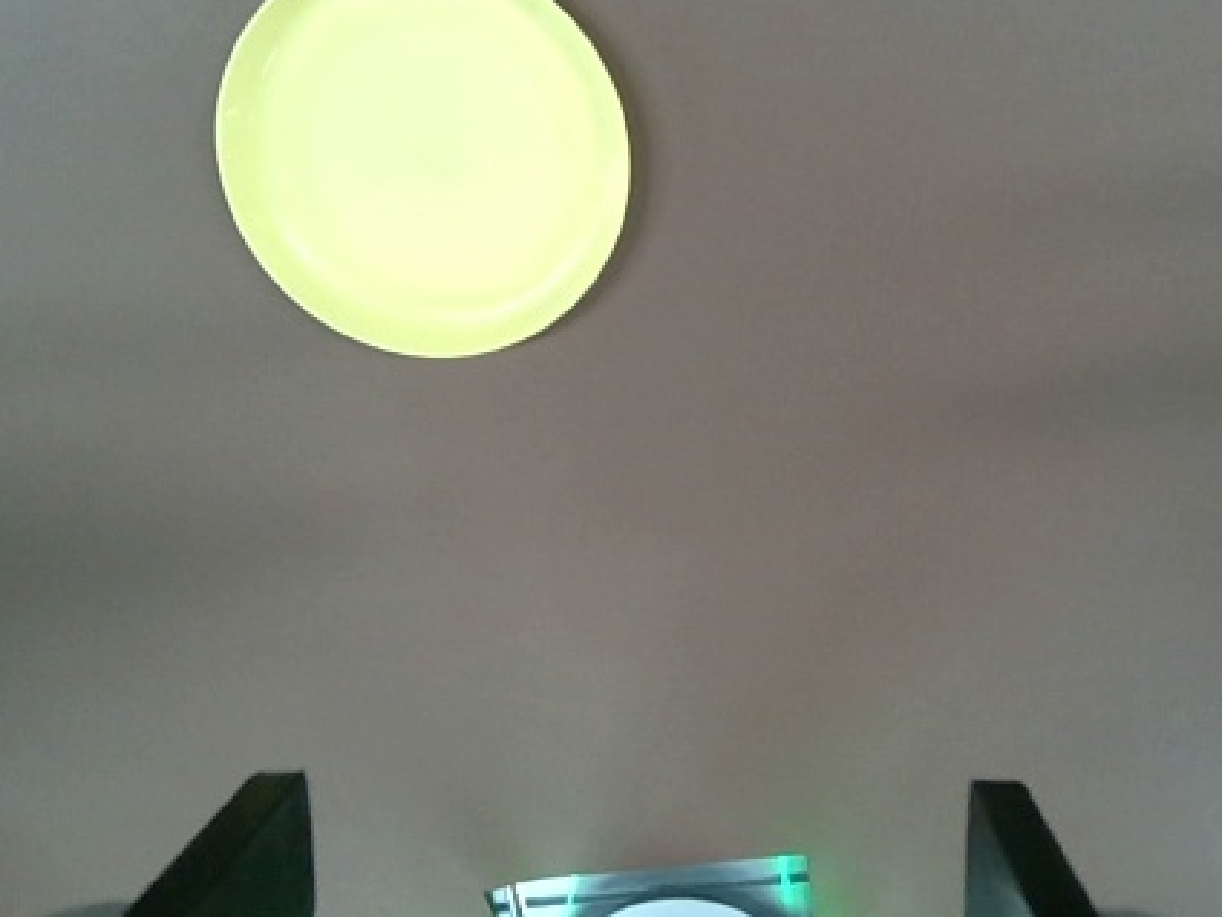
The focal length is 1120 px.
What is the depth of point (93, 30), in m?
0.490
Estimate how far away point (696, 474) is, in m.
0.578
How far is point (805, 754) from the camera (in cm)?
64.8
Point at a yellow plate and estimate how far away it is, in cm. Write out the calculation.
Location: (419, 116)
Opposite edges: (283, 289), (560, 11)
Apparent size = √((560 − 283)² + (289 − 11)²) = 392 px
Physical size ≈ 18.4 cm
Depth = focal length × physical size ÷ apparent size = 1120 × 18.4 ÷ 392 = 52.6 cm
